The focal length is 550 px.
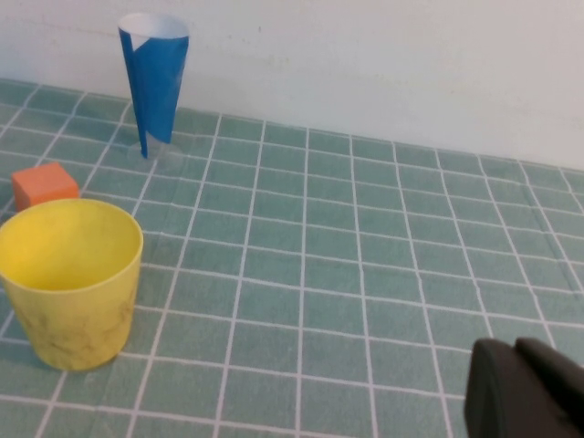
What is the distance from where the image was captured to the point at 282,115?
20.65 inches

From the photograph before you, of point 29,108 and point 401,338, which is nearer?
point 401,338

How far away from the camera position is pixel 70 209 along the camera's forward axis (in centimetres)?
30.1

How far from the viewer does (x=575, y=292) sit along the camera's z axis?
42.0 cm

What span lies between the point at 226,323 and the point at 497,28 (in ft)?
1.11

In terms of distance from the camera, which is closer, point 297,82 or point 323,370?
point 323,370

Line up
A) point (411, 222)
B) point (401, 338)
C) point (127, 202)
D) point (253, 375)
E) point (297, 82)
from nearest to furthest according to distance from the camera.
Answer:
point (253, 375)
point (401, 338)
point (127, 202)
point (411, 222)
point (297, 82)

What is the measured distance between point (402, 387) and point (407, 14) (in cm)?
30.6

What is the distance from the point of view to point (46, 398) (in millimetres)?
287

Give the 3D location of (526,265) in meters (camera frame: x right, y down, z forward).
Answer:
(0.189, 0.030, 0.434)

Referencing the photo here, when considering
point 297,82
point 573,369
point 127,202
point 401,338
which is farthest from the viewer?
point 297,82

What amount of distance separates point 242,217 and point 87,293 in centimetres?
17.6

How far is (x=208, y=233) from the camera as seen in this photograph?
1.307ft

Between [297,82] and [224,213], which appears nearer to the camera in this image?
[224,213]

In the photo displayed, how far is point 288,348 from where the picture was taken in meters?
0.34

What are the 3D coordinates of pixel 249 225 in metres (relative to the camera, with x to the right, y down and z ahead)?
(-0.026, -0.001, 0.412)

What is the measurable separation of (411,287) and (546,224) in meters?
0.17

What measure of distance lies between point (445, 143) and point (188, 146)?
250mm

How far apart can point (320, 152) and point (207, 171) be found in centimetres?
11.0

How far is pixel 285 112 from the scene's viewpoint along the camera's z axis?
20.59 inches

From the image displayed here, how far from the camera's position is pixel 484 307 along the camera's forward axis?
393 mm

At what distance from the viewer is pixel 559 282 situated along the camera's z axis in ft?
1.40

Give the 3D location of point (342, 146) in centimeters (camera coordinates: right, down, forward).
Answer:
(5.4, -7.5, 51.6)
